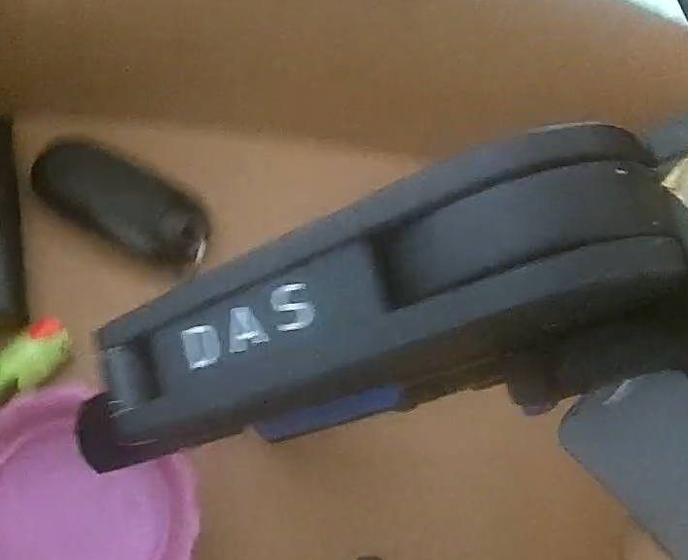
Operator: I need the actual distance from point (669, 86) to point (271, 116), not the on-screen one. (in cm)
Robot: 14.8 cm
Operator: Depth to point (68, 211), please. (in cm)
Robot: 22.3 cm
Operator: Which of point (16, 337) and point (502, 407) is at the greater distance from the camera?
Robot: point (502, 407)
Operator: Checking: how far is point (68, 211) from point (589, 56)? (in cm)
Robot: 18.2 cm
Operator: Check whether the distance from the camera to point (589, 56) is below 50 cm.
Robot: yes
